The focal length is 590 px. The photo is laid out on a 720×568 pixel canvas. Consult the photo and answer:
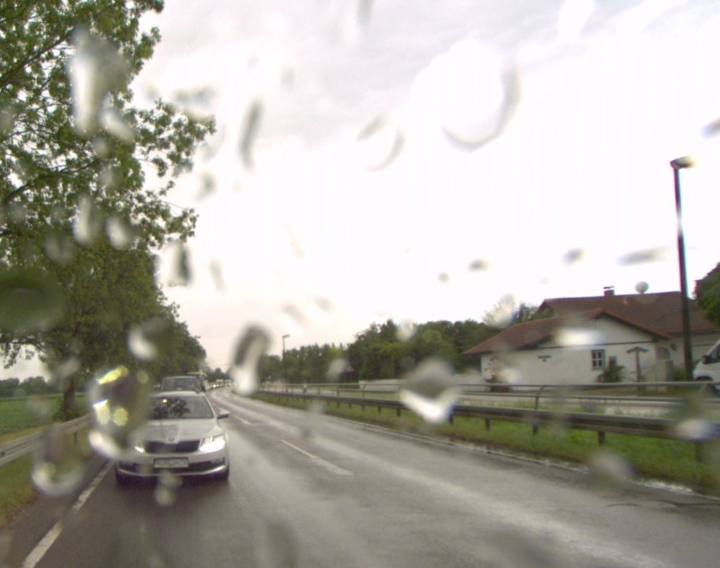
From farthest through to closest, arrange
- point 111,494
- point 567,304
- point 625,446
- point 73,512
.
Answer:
point 567,304
point 625,446
point 111,494
point 73,512

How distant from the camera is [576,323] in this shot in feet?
133

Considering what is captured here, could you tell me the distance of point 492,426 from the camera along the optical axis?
17.7 metres

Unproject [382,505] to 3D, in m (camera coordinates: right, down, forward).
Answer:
(0.27, 2.81, 7.64)

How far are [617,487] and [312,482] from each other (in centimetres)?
419

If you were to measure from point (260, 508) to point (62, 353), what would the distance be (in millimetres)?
24238

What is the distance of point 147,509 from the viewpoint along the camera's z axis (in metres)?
7.27

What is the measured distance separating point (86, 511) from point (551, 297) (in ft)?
174

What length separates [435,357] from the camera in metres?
50.4

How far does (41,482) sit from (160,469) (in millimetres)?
2569

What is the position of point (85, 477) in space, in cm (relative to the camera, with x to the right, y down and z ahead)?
(-475, 333, 932)

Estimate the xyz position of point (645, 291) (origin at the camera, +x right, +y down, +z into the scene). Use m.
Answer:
(22.47, 1.35, 60.30)

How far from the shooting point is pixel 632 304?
2238 inches

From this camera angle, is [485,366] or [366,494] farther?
[485,366]

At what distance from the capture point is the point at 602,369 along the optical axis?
41.2 m

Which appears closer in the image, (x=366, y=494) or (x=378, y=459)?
(x=366, y=494)

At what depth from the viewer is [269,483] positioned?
30.3 ft

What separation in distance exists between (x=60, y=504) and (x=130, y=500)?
0.99 metres

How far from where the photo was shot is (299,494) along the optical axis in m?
8.28

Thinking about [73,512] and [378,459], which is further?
[378,459]

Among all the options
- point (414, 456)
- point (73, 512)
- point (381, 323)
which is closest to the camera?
point (73, 512)

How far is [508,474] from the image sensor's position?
14.0 metres

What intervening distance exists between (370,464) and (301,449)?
2.65 metres
